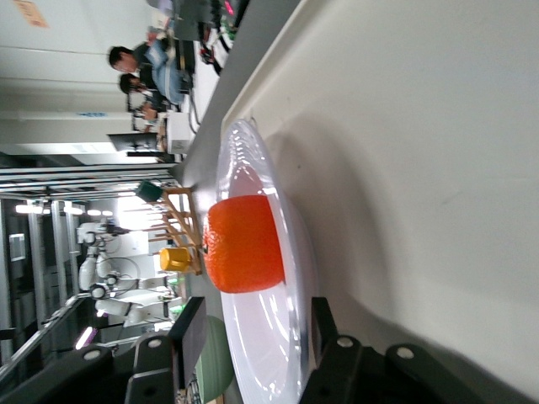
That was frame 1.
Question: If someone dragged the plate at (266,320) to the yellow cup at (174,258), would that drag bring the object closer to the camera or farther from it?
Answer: Farther

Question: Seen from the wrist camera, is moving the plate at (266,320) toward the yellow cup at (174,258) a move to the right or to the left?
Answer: Left

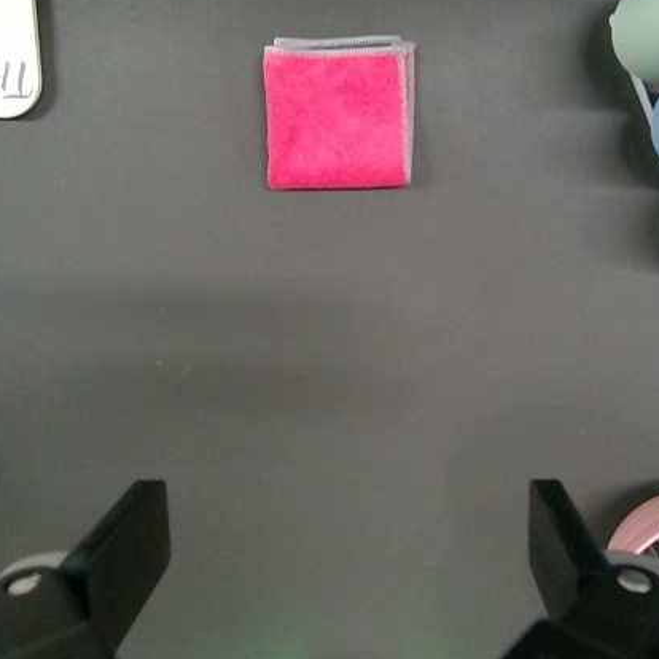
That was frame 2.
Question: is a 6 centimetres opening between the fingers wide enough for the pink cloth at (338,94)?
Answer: Nope

